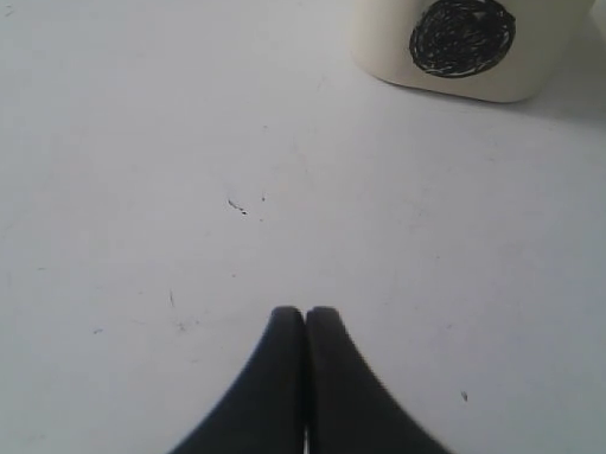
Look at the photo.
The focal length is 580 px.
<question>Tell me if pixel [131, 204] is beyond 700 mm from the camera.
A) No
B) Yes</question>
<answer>A</answer>
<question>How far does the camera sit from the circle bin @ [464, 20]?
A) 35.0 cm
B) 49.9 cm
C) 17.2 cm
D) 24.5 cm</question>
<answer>A</answer>
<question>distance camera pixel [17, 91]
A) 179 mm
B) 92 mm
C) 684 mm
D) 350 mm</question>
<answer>D</answer>
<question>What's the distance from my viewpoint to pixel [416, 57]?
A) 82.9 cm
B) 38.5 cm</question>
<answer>B</answer>
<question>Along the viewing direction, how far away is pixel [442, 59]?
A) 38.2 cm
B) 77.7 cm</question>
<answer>A</answer>
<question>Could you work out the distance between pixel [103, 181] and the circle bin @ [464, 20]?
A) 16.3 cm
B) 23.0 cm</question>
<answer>B</answer>
